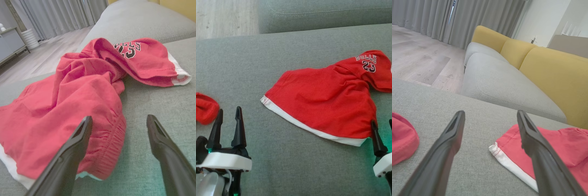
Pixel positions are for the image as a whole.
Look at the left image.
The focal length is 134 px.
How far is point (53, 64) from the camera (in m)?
1.68
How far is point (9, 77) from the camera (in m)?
1.79
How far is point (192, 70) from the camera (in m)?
0.21
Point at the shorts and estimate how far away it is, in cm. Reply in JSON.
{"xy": [65, 109], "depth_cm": 12.8}
